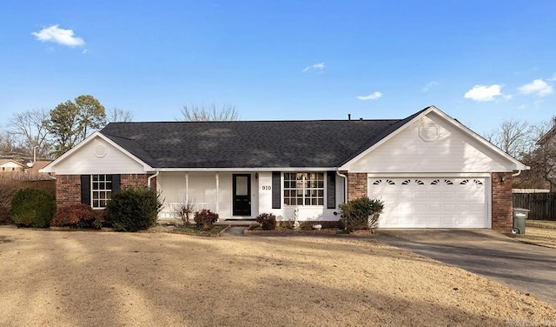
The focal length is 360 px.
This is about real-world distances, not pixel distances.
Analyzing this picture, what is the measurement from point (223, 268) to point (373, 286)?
128 inches

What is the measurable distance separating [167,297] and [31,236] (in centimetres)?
945

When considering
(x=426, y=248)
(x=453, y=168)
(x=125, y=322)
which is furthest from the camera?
(x=453, y=168)

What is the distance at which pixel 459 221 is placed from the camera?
49.5ft

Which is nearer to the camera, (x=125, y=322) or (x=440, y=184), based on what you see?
(x=125, y=322)

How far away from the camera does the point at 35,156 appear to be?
165ft

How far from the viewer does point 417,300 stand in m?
6.11

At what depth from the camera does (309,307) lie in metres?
5.68

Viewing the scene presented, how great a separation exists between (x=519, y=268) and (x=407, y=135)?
7.38 meters

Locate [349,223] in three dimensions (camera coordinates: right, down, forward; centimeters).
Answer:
(280, 232, 1420)

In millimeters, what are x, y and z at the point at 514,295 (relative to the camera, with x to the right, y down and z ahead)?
(4276, 2377, 6574)

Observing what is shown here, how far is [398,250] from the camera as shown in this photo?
35.6 feet

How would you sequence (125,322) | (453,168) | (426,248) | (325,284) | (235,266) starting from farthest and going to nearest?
(453,168) > (426,248) > (235,266) > (325,284) > (125,322)

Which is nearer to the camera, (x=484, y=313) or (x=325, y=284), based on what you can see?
(x=484, y=313)

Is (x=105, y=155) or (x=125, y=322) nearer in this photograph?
(x=125, y=322)

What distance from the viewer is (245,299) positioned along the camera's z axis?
6012mm

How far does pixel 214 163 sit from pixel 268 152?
2.63 m

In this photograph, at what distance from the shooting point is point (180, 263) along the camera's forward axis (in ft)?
28.1

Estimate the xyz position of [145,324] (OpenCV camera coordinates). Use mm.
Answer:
(-1846, 2245, 5070)

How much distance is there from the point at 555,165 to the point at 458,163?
10.00 m

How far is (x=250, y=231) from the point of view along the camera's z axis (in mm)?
14312

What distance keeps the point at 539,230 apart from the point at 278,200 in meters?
12.3

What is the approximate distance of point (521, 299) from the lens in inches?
249
